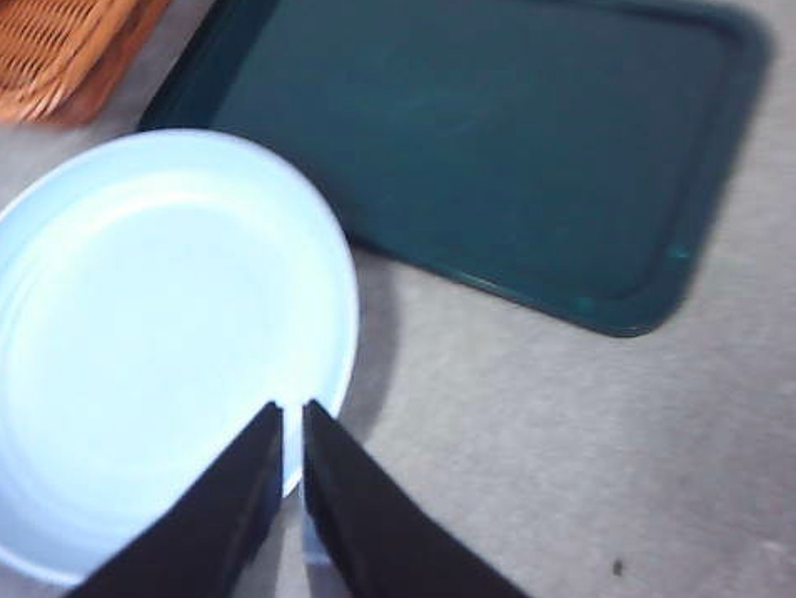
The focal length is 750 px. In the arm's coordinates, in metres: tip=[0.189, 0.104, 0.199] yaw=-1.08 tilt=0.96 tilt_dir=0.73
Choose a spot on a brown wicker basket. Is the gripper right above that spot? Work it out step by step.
Brown wicker basket: at (32, 47)
Spot straight below the gripper: (445, 576)
Offset right in the picture: about -0.208 m
Offset up in the picture: about 0.289 m
Picture right, in the arm's axes = (cos(yaw), sin(yaw)) = (cos(-1.08), sin(-1.08)) = (0.471, -0.882)
Picture up, in the arm's axes = (-sin(yaw), cos(yaw)) = (0.882, 0.471)
Move = offset right * picture right + offset up * picture up = -0.208 * (0.471, -0.882) + 0.289 * (0.882, 0.471) = (0.157, 0.320) m
New position = tip + move = (0.189, 0.104) + (0.157, 0.320) = (0.346, 0.424) m
Distance to move = sqrt(0.157^2 + 0.320^2) = 0.356 m
Lined up (within 0.02 m)? 0.356 >= 0.02, so no
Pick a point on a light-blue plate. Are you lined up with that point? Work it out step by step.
Light-blue plate: at (162, 289)
Spot straight below the gripper: (445, 576)
Offset right in the picture: about -0.118 m
Offset up in the picture: about 0.127 m
Picture right, in the arm's axes = (cos(yaw), sin(yaw)) = (cos(-1.08), sin(-1.08)) = (0.471, -0.882)
Picture up, in the arm's axes = (-sin(yaw), cos(yaw)) = (0.882, 0.471)
Move = offset right * picture right + offset up * picture up = -0.118 * (0.471, -0.882) + 0.127 * (0.882, 0.471) = (0.056, 0.164) m
New position = tip + move = (0.189, 0.104) + (0.056, 0.164) = (0.245, 0.268) m
Distance to move = sqrt(0.056^2 + 0.164^2) = 0.173 m
Lined up (within 0.02 m)? 0.173 >= 0.02, so no
